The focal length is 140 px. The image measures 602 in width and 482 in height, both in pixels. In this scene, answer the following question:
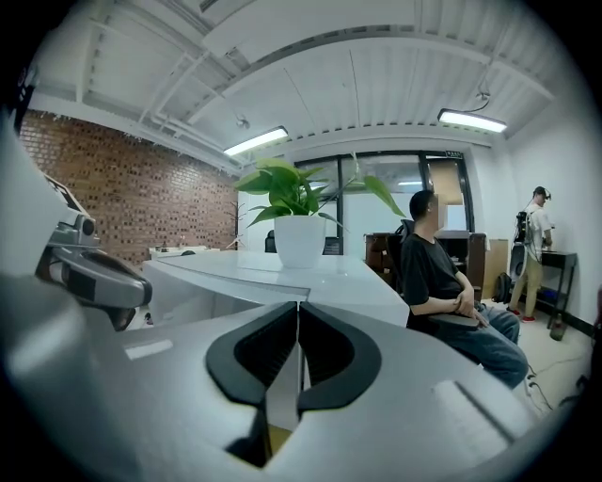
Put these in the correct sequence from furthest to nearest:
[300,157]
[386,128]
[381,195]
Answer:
[300,157] → [386,128] → [381,195]

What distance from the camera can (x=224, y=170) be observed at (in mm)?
2703

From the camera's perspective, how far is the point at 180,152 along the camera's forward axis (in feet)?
6.14

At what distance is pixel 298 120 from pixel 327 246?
2229 millimetres

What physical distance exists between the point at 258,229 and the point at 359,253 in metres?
2.04

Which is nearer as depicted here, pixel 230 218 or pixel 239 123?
pixel 239 123

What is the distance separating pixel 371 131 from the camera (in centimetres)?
193.0

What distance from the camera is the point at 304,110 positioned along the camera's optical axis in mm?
1698

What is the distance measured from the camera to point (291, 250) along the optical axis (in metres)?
0.24

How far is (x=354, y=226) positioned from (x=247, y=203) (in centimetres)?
221.6

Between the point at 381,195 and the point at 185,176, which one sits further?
the point at 185,176

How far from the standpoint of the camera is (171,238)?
6.268ft

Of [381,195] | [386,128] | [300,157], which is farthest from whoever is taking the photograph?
[300,157]

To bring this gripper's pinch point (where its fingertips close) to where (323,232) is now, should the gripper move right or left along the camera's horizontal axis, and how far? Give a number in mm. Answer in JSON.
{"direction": "right", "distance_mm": 46}

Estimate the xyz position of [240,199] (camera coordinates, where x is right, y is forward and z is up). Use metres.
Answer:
(-1.362, 3.011, 0.885)

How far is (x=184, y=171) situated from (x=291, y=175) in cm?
294.7

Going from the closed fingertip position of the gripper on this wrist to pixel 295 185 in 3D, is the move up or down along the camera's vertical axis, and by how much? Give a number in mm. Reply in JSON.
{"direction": "up", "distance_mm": 147}

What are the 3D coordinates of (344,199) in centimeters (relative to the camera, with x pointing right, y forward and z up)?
(81.7, 252.8, 72.9)

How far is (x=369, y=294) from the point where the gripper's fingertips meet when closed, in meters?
0.09

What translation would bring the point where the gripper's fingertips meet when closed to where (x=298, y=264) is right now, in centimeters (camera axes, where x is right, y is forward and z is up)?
(0.3, 13.8, 0.8)

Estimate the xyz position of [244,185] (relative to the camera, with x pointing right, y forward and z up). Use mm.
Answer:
(-103, 241, 96)

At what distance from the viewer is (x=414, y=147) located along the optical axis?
1.88 meters

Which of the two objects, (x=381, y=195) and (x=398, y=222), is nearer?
(x=381, y=195)

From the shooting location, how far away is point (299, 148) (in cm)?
244.2

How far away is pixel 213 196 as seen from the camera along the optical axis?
2.53m

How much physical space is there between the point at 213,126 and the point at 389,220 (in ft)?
11.10

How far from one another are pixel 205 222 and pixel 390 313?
3.02 m
